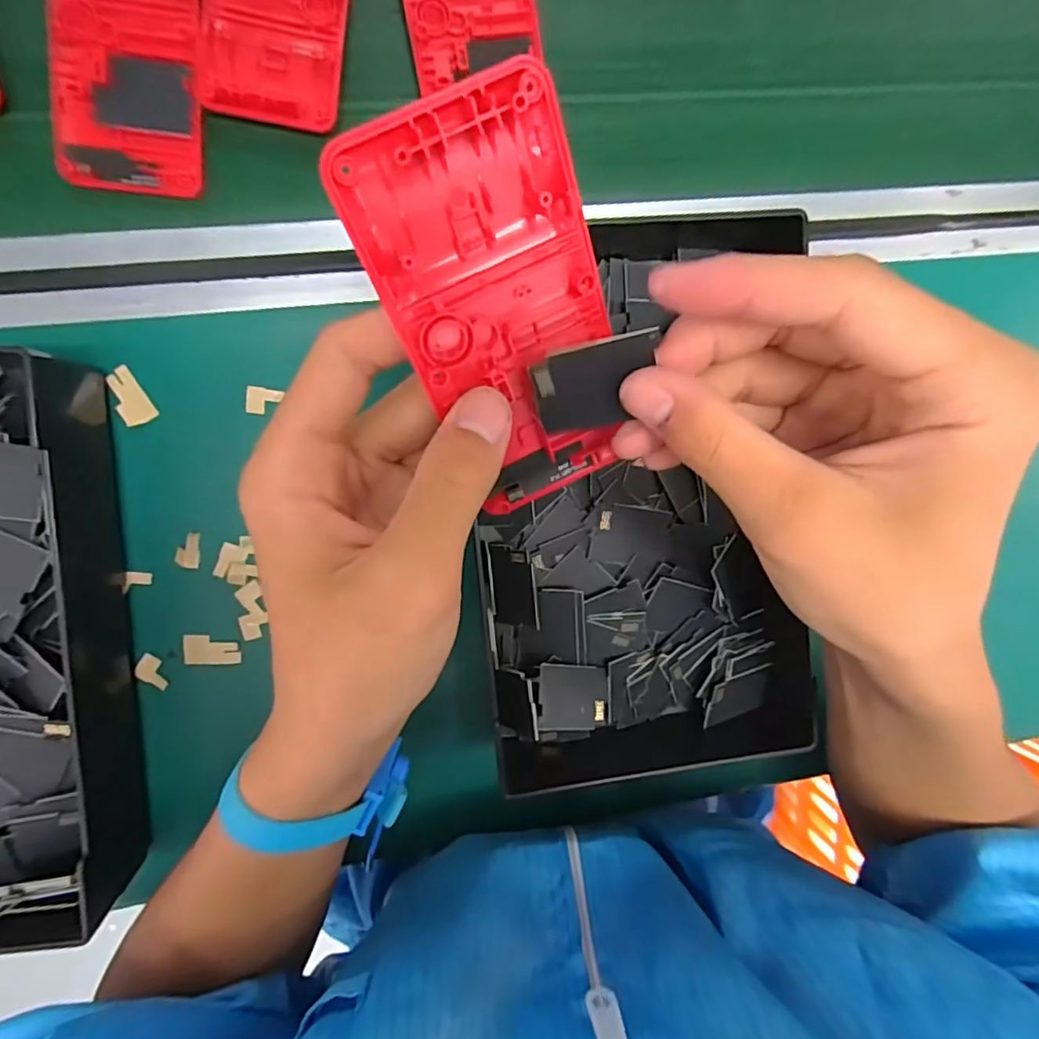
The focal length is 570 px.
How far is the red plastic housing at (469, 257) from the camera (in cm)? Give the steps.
Endpoints: (422, 98), (595, 470)
True size ≈ 12.4 cm
Size in pixels = √((595 − 422)² + (470 − 98)²) = 410 px
Depth = focal length × true size / size in pixels = 570 × 12.4 / 410 = 17.2 cm
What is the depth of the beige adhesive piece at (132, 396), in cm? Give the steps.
Endpoints: (112, 370), (148, 424)
True size ≈ 3.1 cm
Size in pixels = √((148 − 112)² + (424 − 370)²) = 65 px
Depth = focal length × true size / size in pixels = 570 × 3.1 / 65 = 27.2 cm
